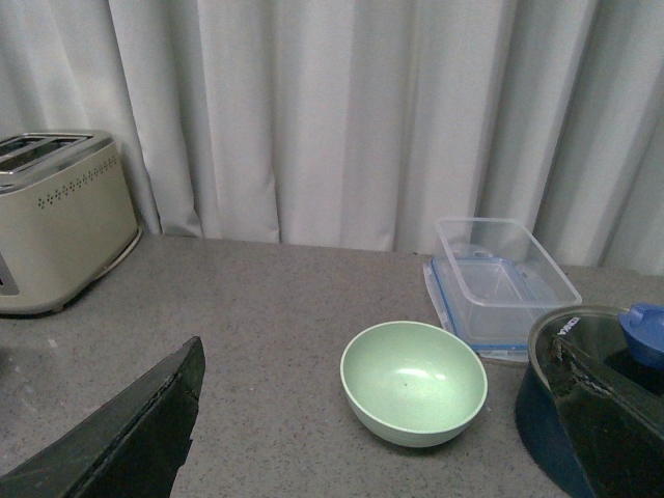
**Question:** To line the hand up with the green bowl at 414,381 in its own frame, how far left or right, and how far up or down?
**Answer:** 0.078 meters to the right, then 0.264 meters down

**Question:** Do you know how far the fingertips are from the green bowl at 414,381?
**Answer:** 0.361 meters

